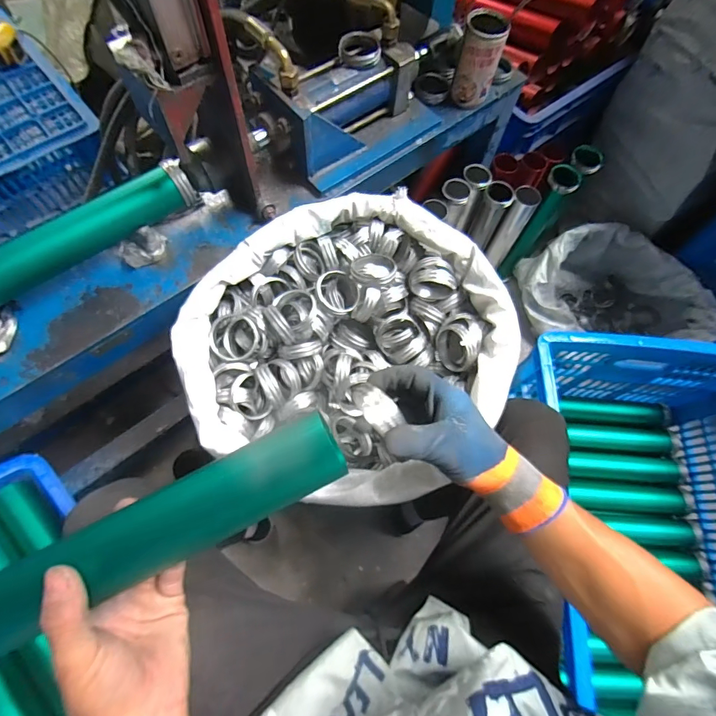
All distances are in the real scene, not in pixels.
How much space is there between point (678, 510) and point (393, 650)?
68.5 centimetres

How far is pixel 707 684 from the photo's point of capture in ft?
0.894

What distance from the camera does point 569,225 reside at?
123.4cm

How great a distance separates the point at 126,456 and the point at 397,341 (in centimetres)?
59.3

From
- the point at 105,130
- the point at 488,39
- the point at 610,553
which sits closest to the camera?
the point at 610,553

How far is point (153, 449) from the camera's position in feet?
2.694

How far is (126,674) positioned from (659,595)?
15.19 inches

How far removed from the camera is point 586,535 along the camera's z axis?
328mm

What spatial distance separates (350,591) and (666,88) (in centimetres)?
124.9

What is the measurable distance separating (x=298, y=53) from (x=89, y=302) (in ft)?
1.967

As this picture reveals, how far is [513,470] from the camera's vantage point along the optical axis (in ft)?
1.125

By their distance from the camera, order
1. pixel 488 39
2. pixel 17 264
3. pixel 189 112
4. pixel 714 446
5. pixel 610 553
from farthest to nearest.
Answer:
1. pixel 714 446
2. pixel 488 39
3. pixel 17 264
4. pixel 189 112
5. pixel 610 553

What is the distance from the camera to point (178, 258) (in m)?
0.532

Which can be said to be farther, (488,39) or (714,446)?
(714,446)

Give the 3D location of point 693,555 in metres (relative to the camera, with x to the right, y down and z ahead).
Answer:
(0.642, 0.378, 0.768)

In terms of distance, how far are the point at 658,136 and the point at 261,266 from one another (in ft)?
3.164

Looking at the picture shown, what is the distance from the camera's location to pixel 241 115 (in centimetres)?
43.1

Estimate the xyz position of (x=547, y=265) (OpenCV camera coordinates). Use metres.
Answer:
(0.473, -0.231, 1.001)

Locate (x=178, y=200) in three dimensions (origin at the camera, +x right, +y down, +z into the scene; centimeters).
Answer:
(-22.9, -20.1, 51.2)

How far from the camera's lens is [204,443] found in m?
0.432

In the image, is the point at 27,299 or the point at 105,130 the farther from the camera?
the point at 105,130

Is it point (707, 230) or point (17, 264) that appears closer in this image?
point (17, 264)

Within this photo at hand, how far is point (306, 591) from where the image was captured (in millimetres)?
813
